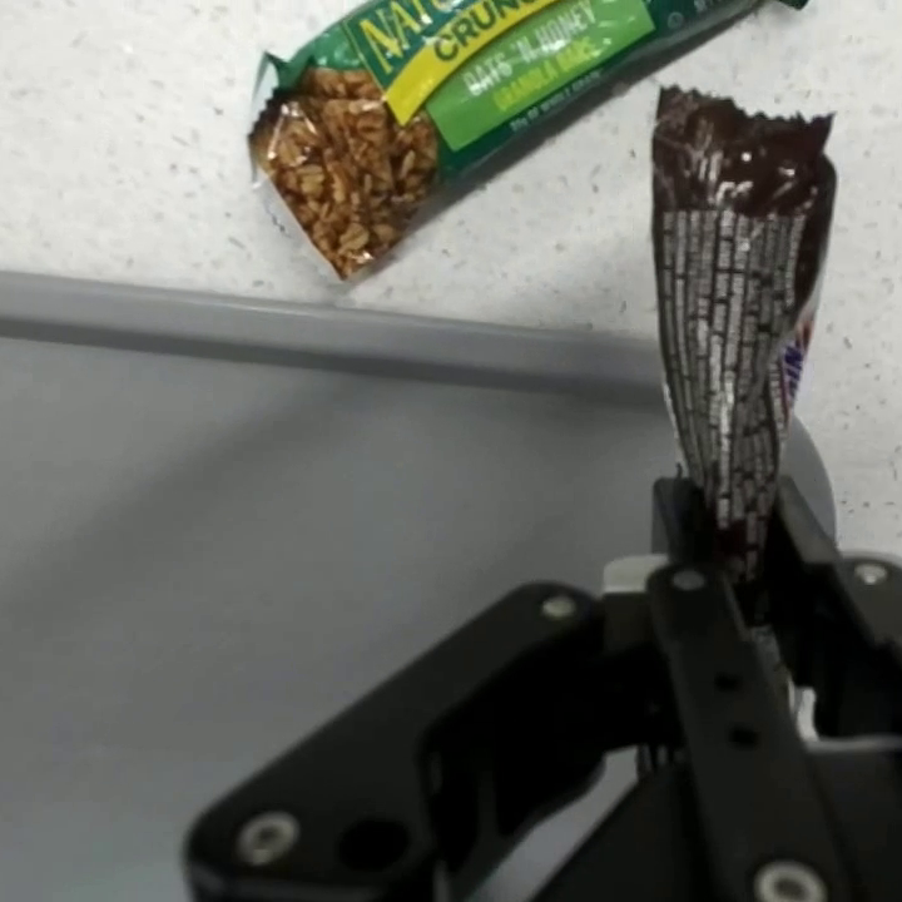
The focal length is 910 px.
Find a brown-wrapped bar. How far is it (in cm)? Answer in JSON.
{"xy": [737, 288], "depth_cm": 13.7}
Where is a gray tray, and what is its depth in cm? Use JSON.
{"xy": [65, 601], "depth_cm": 27.1}
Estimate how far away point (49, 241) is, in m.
0.239
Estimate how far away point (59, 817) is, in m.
0.296
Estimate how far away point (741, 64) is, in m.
0.224
